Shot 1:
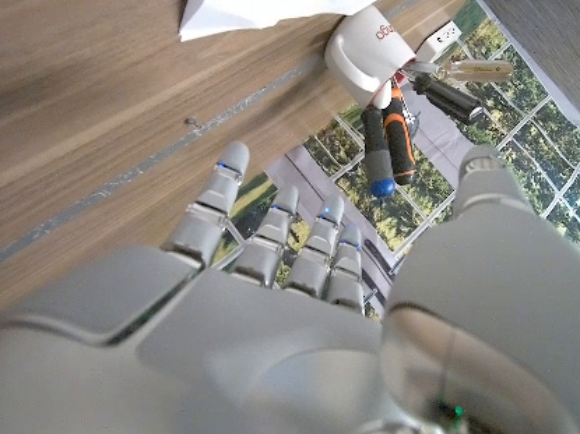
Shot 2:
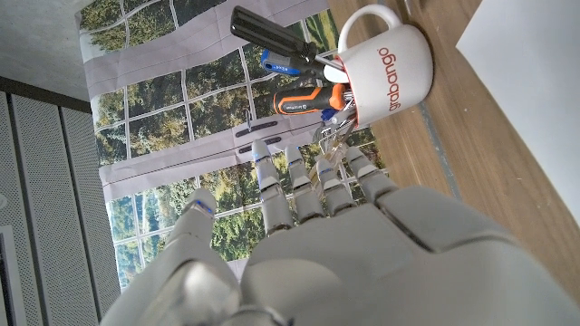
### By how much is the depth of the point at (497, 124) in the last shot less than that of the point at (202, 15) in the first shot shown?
50 mm

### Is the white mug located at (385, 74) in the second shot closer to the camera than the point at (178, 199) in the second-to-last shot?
yes

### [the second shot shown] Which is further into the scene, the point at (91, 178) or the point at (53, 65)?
the point at (91, 178)

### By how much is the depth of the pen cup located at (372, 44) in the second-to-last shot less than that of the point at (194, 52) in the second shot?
302 mm

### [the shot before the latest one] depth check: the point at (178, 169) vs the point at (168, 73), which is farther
the point at (178, 169)

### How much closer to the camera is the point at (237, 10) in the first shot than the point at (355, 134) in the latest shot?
311 mm

